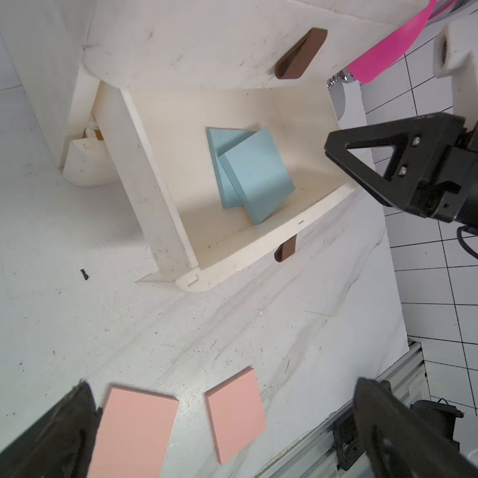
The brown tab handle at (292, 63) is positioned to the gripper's right.
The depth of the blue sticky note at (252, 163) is 26.8 centimeters.
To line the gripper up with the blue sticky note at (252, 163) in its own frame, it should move 3.4 centimeters to the right and 3.1 centimeters up.
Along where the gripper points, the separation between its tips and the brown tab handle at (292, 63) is 16.9 centimeters.
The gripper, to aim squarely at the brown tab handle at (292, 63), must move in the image up.
